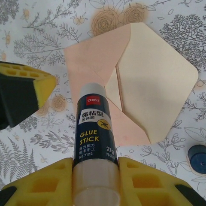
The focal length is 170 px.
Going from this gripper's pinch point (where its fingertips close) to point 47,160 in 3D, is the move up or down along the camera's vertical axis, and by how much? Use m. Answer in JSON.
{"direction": "down", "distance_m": 0.070}

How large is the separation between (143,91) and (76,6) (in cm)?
16.2

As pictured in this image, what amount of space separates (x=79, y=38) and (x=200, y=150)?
0.22 meters

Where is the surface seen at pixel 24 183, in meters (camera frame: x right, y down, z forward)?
(-0.031, 0.032, 0.064)

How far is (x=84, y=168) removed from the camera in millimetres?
76

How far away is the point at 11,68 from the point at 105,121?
0.13 metres

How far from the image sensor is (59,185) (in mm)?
64

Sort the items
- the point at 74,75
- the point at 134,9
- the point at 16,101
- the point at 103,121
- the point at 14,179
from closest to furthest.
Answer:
the point at 103,121 → the point at 16,101 → the point at 134,9 → the point at 74,75 → the point at 14,179

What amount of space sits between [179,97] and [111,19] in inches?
5.43

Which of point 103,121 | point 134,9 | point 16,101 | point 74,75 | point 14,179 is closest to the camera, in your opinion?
point 103,121

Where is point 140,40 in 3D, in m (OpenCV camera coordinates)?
(0.049, -0.082, 0.220)

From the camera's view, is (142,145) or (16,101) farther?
(142,145)

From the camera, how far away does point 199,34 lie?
0.651 feet

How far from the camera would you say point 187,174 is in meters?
0.22

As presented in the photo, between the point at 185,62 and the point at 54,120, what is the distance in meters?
0.21

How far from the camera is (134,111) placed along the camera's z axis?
233 mm

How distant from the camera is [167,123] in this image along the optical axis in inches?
8.61

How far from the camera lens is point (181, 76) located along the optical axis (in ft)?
0.68

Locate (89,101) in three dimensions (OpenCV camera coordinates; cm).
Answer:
(-0.9, -0.1, 11.6)

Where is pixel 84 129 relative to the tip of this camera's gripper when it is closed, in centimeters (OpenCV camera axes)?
(-0.7, -2.1, 0.3)

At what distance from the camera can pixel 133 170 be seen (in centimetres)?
7.6

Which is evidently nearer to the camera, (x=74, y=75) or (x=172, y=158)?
(x=172, y=158)

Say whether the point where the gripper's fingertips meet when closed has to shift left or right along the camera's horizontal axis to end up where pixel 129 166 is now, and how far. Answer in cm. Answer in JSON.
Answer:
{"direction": "right", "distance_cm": 1.7}

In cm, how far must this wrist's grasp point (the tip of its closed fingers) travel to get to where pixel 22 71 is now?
13.4

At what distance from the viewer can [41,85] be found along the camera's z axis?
17.1 centimetres

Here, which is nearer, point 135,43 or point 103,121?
point 103,121

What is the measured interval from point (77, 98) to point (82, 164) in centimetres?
19.1
